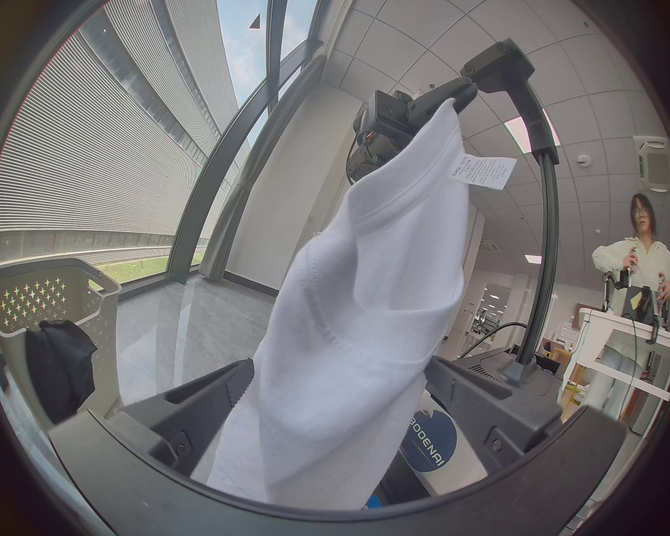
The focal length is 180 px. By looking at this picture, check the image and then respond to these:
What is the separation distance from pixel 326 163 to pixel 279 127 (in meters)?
0.661

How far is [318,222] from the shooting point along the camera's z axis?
212.0 cm

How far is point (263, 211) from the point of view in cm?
177.4

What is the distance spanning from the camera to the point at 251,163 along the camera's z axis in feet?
4.541

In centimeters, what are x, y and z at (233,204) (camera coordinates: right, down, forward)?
(-90.4, -57.6, 143.5)

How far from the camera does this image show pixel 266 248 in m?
1.848

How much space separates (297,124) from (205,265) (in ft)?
5.910

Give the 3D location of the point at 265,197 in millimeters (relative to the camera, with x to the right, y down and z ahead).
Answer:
(-731, -749, 1752)

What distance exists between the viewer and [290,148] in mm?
1732

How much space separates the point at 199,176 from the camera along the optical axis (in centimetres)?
99.6

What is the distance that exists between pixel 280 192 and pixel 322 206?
1.779 ft

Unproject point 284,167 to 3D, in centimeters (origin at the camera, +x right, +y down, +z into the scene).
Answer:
(-54.2, -109.0, 175.5)

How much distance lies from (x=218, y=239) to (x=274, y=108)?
1.322 meters

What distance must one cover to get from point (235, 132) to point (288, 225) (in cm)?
103.0

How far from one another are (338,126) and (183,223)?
1953 millimetres

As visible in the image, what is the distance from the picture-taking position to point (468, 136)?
1769 millimetres

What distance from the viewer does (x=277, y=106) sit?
50.93 inches

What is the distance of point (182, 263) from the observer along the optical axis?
43.00 inches
